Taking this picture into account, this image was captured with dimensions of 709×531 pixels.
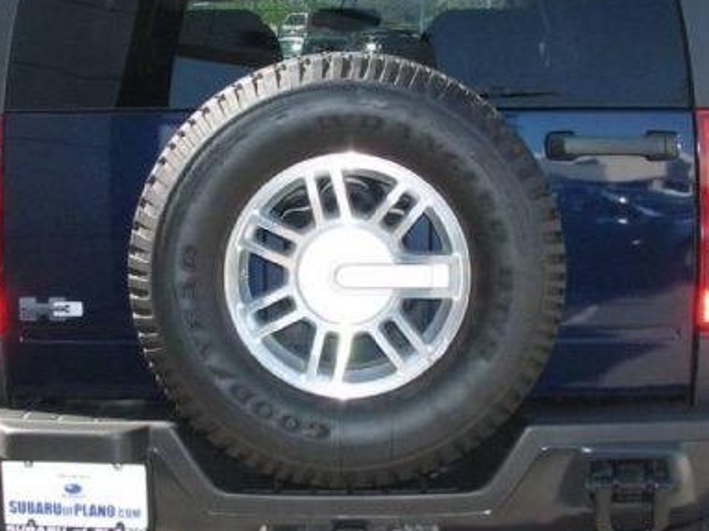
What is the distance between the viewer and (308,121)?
325 cm

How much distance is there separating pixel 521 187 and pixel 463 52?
21.7 inches

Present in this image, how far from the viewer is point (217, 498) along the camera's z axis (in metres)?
3.48

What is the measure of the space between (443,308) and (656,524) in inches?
29.1

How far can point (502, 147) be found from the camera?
10.8ft

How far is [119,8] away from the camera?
373cm

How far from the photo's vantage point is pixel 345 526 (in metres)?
3.53

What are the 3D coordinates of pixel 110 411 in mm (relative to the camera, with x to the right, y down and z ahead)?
(-582, 348, 3637)

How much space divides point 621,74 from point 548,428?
34.3 inches

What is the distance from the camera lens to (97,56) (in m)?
3.69

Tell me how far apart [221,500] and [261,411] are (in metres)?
0.29

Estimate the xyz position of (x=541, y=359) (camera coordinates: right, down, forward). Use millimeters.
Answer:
(406, 205, 3336)

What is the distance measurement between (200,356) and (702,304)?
1.21m

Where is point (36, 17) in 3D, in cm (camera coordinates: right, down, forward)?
(-77, -60, 371)

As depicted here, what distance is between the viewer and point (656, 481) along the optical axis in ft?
11.5

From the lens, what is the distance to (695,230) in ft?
11.9

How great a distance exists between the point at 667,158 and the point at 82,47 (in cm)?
142

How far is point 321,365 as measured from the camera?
3414mm
